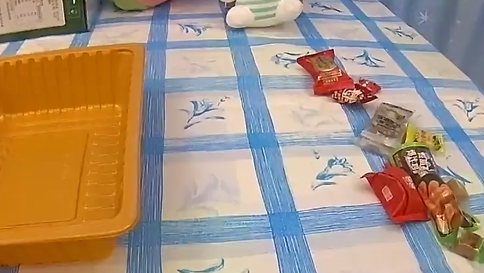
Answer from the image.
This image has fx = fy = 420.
**Which is the smaller physical object here, the tray at (25,170) or the red packet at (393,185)?**
The red packet.

**Compared with the tray at (25,170), is the red packet further right or left in the photo?**
Right.

**Vertically in the frame, which direction is the red wrapper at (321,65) from the tray at (25,170): down or up?**
Up.

**relative to the tray at (25,170), is the red wrapper left or right in the picture?**
Right.

**Does the red packet need to move down or up in the image so that it reaches the red wrapper?**
Up.

